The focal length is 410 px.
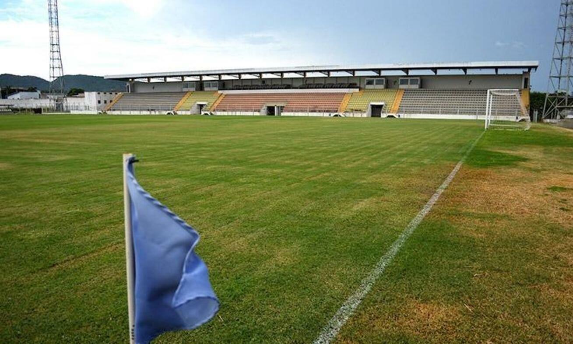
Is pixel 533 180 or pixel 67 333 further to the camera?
pixel 533 180

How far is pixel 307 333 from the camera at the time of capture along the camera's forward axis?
303 cm

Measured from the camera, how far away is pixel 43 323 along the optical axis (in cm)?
317

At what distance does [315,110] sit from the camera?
5856 cm

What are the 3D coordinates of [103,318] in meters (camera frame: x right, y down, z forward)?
(-1.43, 1.15, 3.25)

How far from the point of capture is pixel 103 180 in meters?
8.80

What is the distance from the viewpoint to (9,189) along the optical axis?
791 cm

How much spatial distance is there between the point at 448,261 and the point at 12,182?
28.1 feet

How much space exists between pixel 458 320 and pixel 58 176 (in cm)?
895

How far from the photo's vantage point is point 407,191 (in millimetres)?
7871

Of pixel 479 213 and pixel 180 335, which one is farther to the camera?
pixel 479 213

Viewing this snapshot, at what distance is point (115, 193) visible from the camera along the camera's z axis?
7508 millimetres

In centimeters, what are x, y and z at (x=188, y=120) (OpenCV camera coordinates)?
(-938, -492, 3972)

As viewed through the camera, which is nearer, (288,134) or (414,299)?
(414,299)

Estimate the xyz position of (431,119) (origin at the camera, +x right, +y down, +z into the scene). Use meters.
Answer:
(17.06, -6.19, 48.72)

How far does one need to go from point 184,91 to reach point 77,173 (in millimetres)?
67699

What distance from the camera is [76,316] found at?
3266 millimetres

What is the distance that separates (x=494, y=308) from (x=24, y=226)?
5652 mm

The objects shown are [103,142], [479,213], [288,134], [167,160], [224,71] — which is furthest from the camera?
[224,71]

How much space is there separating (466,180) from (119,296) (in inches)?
306

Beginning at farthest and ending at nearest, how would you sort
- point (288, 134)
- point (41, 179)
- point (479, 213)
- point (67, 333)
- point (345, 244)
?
point (288, 134)
point (41, 179)
point (479, 213)
point (345, 244)
point (67, 333)

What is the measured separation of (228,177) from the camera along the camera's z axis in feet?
29.9

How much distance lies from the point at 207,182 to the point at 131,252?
650 cm
